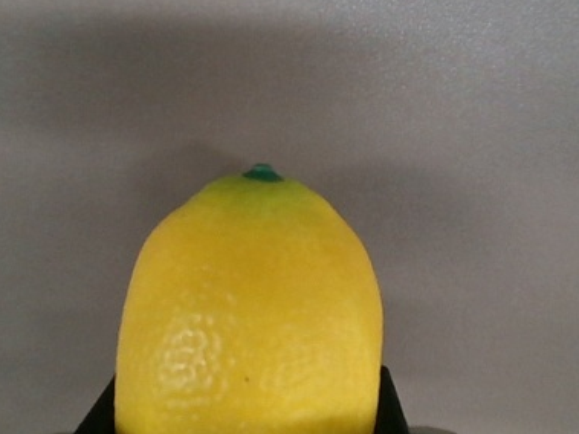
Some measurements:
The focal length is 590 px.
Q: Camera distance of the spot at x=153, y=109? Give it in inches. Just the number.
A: 7
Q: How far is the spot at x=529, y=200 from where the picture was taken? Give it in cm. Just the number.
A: 17
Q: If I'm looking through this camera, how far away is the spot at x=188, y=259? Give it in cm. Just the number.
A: 12
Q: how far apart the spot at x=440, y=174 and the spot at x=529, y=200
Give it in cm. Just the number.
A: 3
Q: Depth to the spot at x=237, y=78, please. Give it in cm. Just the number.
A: 16
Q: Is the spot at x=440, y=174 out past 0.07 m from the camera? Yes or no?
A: Yes
